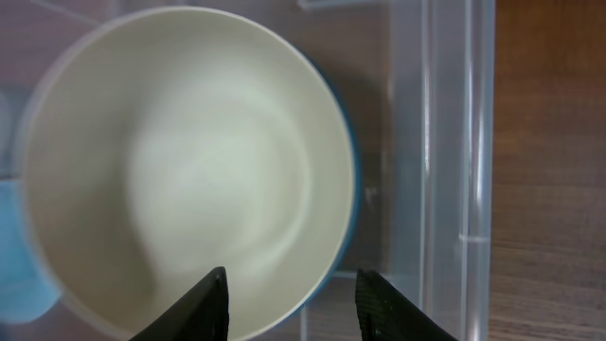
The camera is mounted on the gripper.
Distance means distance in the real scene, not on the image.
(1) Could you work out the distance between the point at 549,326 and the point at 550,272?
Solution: 3.7 cm
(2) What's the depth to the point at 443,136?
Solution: 22.0 cm
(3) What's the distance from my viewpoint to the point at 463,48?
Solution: 21.7 cm
